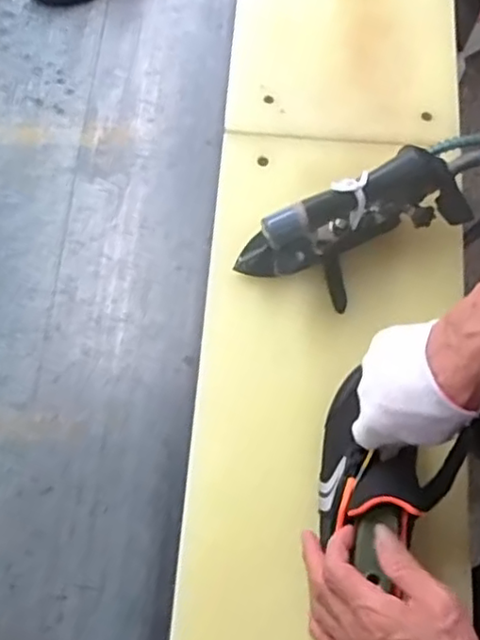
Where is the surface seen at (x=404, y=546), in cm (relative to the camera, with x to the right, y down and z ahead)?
(12.5, 17.2, 49.4)

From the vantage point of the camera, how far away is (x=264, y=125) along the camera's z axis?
0.72 metres

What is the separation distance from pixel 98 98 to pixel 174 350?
34.2 cm

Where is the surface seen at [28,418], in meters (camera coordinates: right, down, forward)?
(-0.224, 0.103, 0.694)

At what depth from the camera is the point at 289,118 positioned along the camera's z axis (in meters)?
0.72

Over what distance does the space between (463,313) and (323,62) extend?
0.42 m

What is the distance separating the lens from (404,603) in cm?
46.2

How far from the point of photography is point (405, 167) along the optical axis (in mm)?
583

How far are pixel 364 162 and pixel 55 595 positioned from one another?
1.808 feet

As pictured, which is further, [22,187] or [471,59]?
[471,59]

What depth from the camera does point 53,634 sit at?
0.63m

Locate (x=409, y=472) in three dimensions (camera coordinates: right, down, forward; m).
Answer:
(0.140, 0.125, 0.531)

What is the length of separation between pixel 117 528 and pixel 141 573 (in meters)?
0.05

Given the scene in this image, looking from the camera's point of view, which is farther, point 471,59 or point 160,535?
point 471,59

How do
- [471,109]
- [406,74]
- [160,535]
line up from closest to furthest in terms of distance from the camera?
[160,535] < [406,74] < [471,109]

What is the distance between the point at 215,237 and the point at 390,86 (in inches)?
10.89

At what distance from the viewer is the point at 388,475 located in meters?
0.53

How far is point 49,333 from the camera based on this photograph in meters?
0.72

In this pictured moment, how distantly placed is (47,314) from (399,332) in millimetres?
400

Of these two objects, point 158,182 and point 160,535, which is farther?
point 158,182

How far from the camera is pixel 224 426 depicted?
2.085ft

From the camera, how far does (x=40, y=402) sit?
0.70m

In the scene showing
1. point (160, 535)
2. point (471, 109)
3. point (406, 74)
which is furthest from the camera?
point (471, 109)
